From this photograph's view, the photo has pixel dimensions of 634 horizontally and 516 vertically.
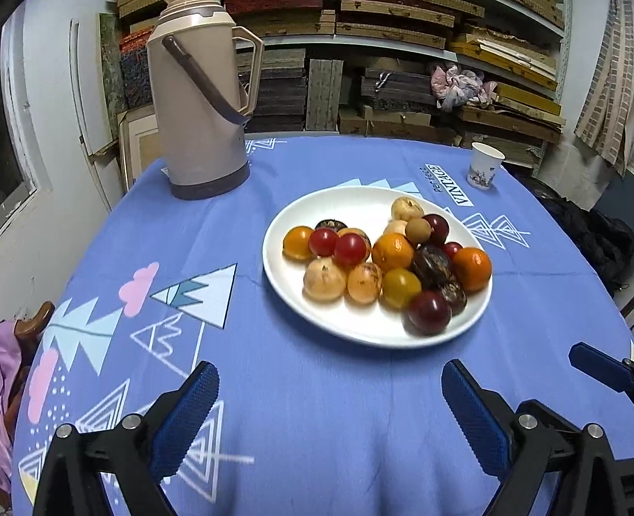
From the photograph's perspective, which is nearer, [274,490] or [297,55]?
[274,490]

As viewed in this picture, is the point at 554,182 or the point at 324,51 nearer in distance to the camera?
the point at 324,51

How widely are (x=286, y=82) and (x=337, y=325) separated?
1.319m

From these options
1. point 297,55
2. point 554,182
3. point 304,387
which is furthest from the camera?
point 554,182

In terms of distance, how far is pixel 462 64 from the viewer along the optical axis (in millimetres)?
1041

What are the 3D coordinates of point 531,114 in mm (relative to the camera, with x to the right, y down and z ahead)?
(1125, -818, 1018)

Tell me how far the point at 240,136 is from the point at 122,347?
0.375 metres

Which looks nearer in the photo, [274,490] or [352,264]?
[274,490]

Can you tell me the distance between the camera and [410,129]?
128.1cm

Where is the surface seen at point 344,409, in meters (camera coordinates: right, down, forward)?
(0.022, 0.121, 0.201)

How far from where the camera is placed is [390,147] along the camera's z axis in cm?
62.0

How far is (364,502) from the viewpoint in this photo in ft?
0.464

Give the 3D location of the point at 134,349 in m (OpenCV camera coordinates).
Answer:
(-0.193, 0.090, 0.235)

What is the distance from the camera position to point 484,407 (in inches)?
2.67

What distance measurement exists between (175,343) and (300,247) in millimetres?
163

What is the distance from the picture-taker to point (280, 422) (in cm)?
19.2

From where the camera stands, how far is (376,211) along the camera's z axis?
1.265 ft

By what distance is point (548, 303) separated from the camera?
27.3 centimetres

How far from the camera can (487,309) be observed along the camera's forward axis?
27.2cm

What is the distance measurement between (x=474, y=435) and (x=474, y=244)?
28.8 cm

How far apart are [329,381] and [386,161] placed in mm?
475

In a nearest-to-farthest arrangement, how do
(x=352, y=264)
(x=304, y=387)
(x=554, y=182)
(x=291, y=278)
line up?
(x=304, y=387) < (x=352, y=264) < (x=291, y=278) < (x=554, y=182)

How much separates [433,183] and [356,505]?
1.691ft
